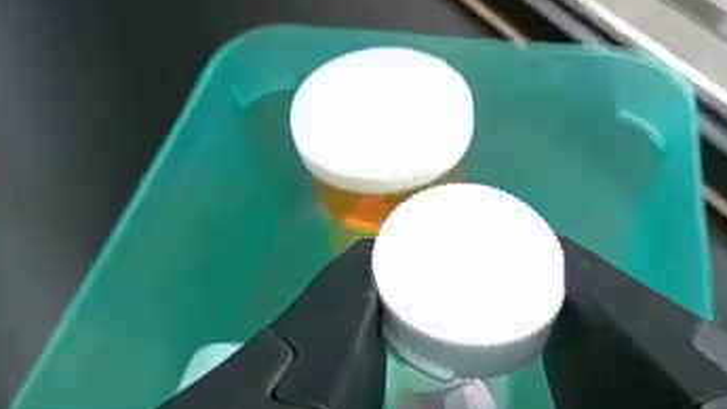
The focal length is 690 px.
<question>Would the white cap at (380, 127) need a longer hook than the white-capped medicine bottle at (464, 277) to pull it in to the camera?</question>
<answer>Yes</answer>
<question>If you crop this photo a little at a time from the top edge, which of the white cap at (380, 127) or the white-capped medicine bottle at (464, 277) gets cut off first?</question>
<answer>The white cap</answer>
